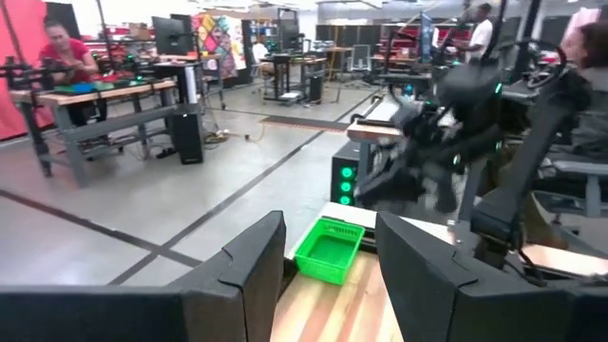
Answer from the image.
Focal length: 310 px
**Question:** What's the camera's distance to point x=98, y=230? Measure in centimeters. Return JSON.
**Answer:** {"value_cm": 224.0}

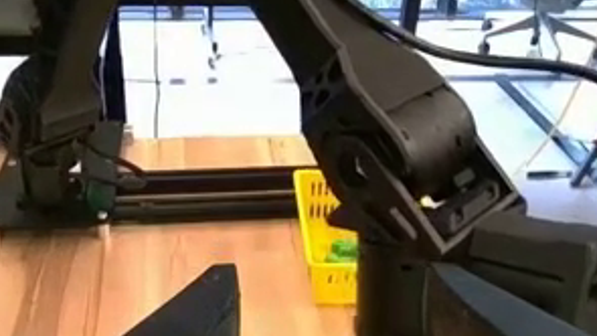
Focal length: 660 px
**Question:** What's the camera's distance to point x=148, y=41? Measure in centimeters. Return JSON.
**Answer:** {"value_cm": 338.0}

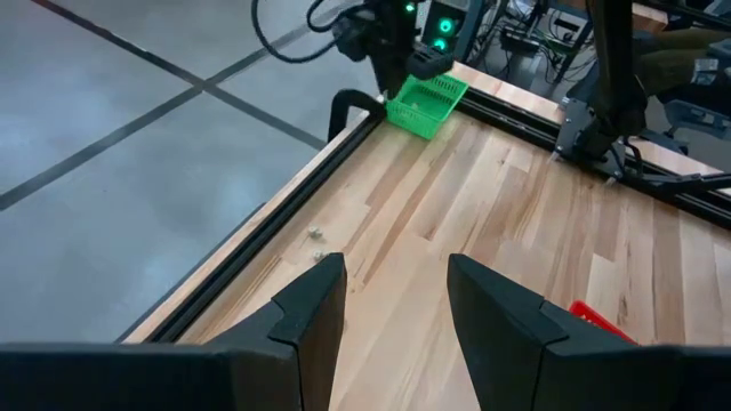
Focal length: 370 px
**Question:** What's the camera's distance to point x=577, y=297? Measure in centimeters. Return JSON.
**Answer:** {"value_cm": 50.5}

